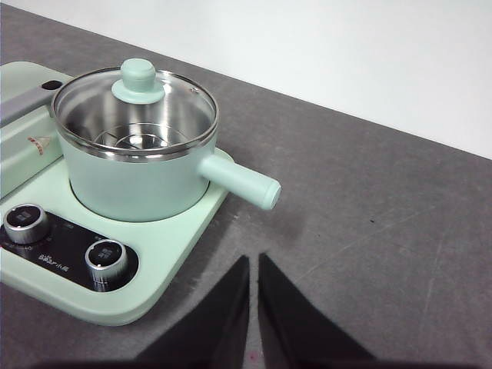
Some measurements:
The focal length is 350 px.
What is the distance between the camera and the lid @ <115, 108>?
392 millimeters
Which is the far one, the steel pot or the silver handle?
the steel pot
how long is the thing, the lid @ <115, 108>
155 millimeters
